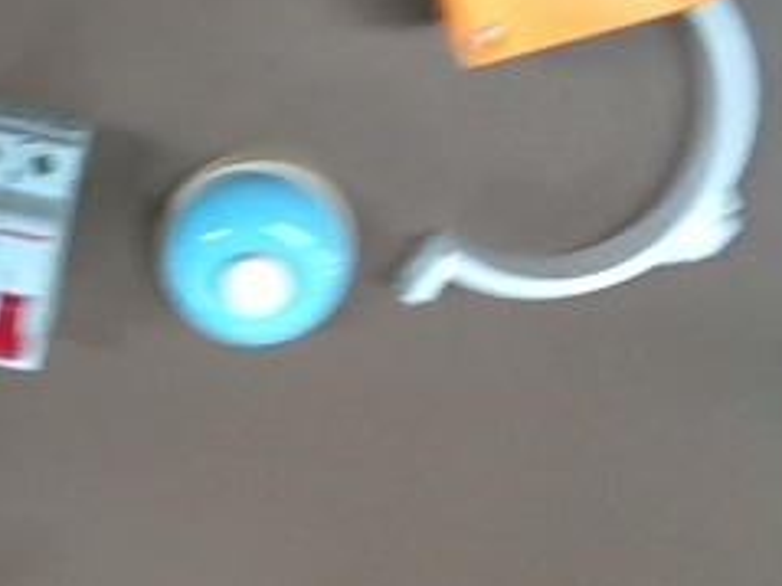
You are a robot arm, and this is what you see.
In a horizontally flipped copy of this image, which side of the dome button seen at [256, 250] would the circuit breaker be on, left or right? right
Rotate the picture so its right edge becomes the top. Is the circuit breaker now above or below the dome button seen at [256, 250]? below
